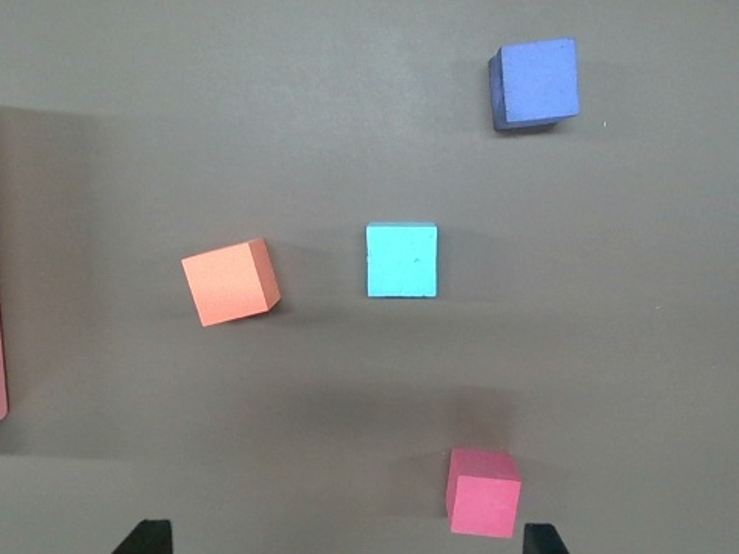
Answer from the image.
<question>I'd like to know the width of the block @ (232, 278).</question>
<answer>2.9in</answer>
